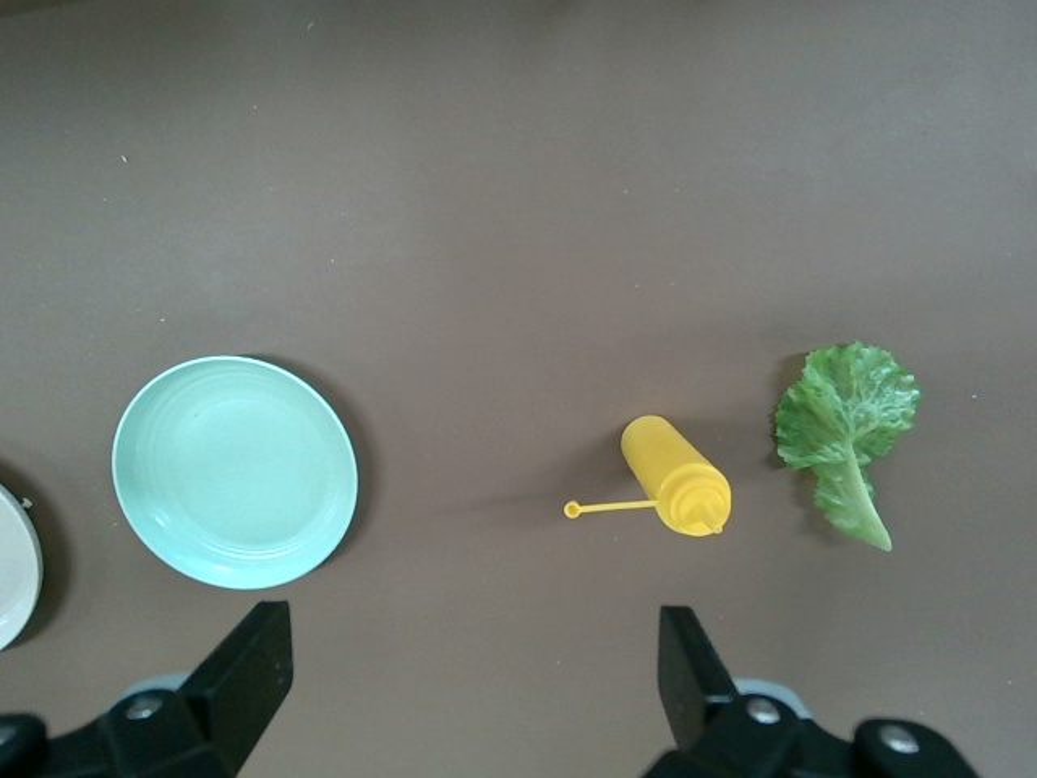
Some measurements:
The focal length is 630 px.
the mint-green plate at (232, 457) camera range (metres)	0.52
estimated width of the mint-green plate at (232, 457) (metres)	0.20
